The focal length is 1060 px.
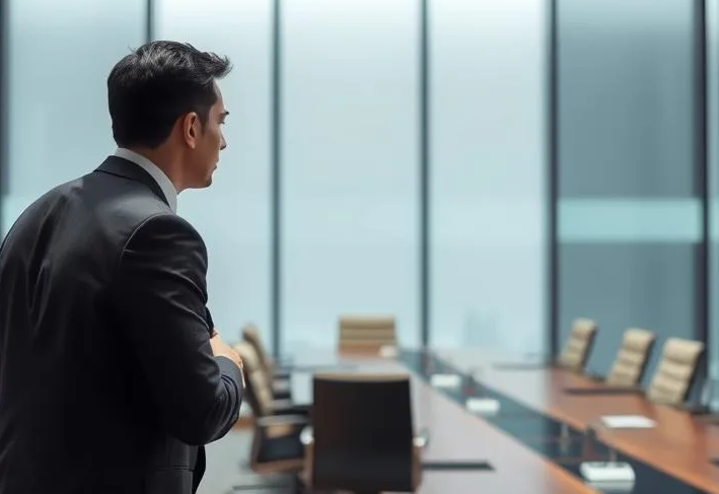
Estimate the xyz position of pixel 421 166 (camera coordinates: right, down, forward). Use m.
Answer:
(0.55, -0.71, 9.37)

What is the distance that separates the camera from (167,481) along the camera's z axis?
1.52 meters

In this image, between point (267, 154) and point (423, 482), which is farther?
point (267, 154)

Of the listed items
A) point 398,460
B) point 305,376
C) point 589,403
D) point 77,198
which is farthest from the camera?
point 305,376

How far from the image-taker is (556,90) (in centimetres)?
931

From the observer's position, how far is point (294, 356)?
7702 mm

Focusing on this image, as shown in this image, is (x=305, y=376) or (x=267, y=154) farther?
(x=267, y=154)

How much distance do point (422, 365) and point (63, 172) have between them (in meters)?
3.91

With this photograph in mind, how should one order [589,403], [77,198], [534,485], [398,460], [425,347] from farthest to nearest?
[425,347], [589,403], [398,460], [534,485], [77,198]

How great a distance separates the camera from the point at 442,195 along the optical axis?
9403 mm

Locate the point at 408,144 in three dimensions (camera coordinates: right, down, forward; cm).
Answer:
(43, -91, 939)

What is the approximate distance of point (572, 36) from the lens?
30.6ft

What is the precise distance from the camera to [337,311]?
9.39 metres

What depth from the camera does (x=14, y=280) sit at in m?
1.57

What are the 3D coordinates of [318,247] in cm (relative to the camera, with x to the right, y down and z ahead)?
(-36, 0, 937)

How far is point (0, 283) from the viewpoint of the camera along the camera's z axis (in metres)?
1.60

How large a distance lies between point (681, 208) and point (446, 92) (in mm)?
2330

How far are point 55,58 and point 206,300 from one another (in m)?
8.28

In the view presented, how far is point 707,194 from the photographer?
939 cm

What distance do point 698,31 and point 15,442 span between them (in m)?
8.89

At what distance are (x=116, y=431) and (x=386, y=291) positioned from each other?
7942 mm

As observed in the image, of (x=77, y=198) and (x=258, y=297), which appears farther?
(x=258, y=297)

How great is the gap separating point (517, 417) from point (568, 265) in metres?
4.63
